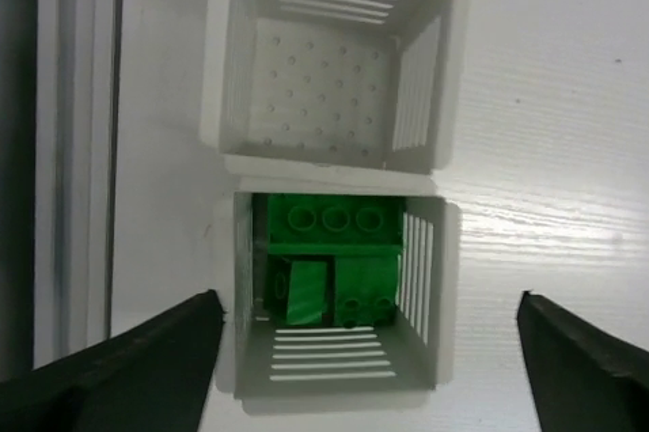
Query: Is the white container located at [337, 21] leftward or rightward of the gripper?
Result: left
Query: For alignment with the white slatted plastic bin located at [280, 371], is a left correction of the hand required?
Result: yes
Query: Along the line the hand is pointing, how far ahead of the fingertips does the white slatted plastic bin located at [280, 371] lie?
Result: about 1.5cm
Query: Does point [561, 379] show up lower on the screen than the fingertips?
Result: yes
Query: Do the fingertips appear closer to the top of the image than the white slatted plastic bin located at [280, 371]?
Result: yes
